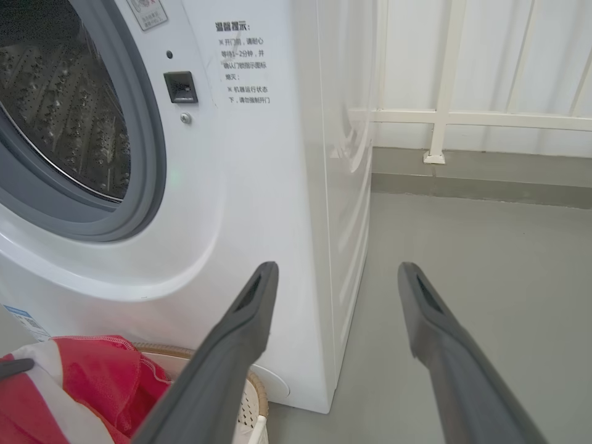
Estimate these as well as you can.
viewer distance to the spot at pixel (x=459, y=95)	1039 mm
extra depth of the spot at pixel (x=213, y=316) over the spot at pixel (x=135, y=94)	109 mm
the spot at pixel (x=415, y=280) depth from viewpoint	90 mm
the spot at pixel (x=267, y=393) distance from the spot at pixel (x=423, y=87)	1066 mm
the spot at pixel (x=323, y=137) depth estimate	255 mm
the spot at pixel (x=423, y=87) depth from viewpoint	1048 mm
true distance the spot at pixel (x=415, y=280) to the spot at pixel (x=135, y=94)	261 mm
